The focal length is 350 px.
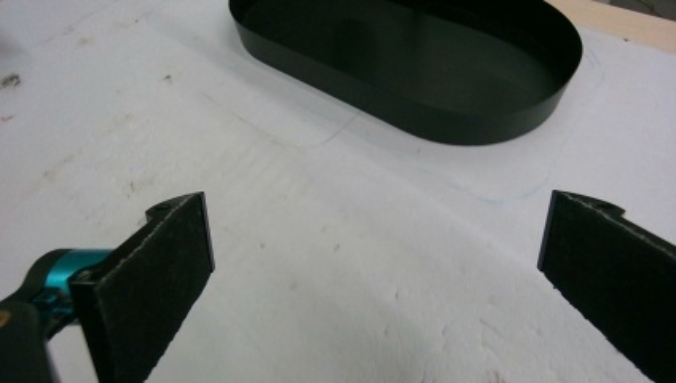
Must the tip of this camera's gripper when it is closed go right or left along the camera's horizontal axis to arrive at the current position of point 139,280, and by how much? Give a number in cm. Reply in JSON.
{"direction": "left", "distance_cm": 4.6}

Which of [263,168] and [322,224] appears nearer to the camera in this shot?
[322,224]

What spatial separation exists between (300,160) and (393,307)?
11.4cm

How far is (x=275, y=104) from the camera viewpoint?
270mm

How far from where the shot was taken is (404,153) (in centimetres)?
23.4

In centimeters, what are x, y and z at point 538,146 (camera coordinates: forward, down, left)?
(22.9, -3.0, -13.3)

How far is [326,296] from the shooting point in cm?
18.6

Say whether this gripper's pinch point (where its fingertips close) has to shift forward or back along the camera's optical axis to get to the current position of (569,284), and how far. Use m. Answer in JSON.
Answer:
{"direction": "back", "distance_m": 0.029}

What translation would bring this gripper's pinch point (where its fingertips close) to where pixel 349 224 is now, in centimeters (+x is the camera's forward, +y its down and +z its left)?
(9.6, 1.3, 0.1)

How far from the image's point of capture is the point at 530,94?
25.1 centimetres

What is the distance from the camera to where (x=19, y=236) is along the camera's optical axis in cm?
22.3

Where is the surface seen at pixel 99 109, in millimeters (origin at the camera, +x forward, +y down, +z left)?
(286, -68, 197)

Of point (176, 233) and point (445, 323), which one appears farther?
point (445, 323)

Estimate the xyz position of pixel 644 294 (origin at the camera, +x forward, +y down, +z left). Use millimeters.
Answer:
(65, 20, -58)

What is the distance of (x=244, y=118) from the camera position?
0.263 m

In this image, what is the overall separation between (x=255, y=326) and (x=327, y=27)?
0.262 metres

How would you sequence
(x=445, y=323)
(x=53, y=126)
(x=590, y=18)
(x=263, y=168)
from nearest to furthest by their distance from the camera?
(x=445, y=323)
(x=263, y=168)
(x=53, y=126)
(x=590, y=18)

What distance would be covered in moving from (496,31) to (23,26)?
19.21 inches

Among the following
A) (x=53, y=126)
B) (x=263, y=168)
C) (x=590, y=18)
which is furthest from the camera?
(x=590, y=18)

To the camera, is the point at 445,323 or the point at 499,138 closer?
the point at 445,323

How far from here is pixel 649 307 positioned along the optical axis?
0.065 metres

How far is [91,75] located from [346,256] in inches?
11.56

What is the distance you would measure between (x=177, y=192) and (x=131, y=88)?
0.434 feet

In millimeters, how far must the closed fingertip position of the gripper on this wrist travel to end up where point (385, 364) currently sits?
94

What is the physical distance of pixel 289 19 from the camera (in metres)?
0.329

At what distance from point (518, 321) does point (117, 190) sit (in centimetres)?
25.7

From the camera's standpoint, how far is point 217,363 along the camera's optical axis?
16.8 centimetres
